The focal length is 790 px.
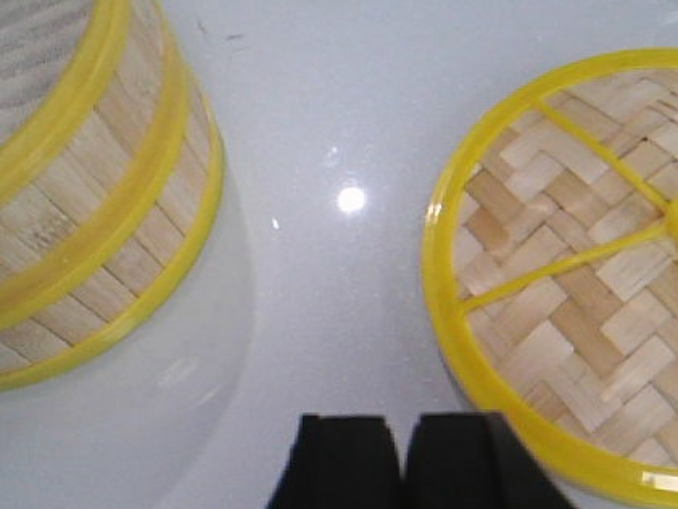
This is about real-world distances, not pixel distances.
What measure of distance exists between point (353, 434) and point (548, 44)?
1.198ft

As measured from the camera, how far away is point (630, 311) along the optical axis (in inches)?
12.43

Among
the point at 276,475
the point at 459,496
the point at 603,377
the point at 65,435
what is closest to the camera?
the point at 459,496

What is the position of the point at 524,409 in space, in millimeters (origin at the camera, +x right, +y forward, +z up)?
(76, 320, -64)

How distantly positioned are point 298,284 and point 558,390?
0.136 metres

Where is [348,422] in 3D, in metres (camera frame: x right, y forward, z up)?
(0.001, 0.111, -0.024)

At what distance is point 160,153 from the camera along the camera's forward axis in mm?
353

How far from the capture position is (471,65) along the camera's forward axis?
0.430m

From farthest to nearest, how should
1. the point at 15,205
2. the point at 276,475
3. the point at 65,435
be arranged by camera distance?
1. the point at 65,435
2. the point at 276,475
3. the point at 15,205

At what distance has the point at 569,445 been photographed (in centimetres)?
31.1

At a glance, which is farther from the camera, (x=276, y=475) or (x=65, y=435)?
(x=65, y=435)

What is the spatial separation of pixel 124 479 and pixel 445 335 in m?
0.155

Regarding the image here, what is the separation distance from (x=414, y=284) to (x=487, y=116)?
0.092 m

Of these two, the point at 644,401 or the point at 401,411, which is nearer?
the point at 644,401

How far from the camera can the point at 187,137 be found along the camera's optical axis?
0.376 metres

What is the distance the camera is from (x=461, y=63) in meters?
0.431

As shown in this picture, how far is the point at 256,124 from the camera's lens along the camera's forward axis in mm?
436

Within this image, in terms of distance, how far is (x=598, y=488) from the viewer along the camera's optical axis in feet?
1.001

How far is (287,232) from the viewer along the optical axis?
40.2 centimetres

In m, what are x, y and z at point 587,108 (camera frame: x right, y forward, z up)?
(0.118, 0.373, 0.070)

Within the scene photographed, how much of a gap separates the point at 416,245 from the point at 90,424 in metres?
0.172

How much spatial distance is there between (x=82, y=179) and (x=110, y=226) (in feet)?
0.099
